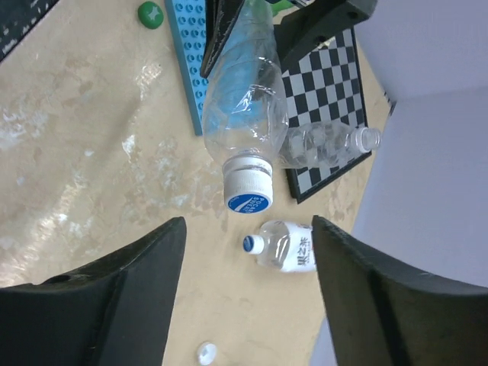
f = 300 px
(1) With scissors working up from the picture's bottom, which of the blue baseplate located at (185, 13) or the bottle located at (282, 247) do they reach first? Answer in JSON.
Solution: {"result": "the bottle"}
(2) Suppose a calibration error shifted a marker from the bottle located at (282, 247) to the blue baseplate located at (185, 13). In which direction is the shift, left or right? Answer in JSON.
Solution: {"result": "left"}
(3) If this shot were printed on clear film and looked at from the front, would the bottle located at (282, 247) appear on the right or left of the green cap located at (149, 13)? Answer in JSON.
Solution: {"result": "right"}
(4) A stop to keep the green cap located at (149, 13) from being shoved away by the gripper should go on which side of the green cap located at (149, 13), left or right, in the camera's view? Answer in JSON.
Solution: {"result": "left"}
